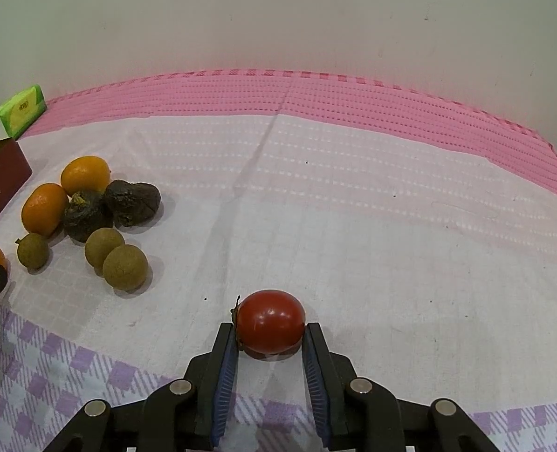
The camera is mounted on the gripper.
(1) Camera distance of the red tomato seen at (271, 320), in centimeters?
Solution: 11 cm
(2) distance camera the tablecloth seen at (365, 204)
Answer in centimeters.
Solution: 19 cm
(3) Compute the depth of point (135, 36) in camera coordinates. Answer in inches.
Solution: 14 in
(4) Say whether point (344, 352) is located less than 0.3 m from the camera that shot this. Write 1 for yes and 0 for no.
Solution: 1
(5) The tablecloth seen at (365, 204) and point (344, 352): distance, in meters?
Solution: 0.10 m
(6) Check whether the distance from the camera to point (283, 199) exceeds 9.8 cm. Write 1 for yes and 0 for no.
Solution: 1
